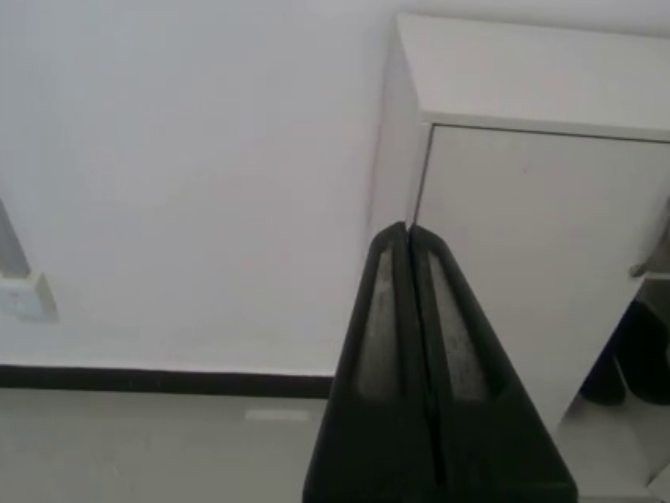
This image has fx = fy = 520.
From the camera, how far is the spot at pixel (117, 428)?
About 36 inches
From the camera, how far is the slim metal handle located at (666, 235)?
About 16 inches
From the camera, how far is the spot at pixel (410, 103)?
About 15 inches
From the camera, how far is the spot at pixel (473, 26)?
About 21 inches
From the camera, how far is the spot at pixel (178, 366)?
About 36 inches
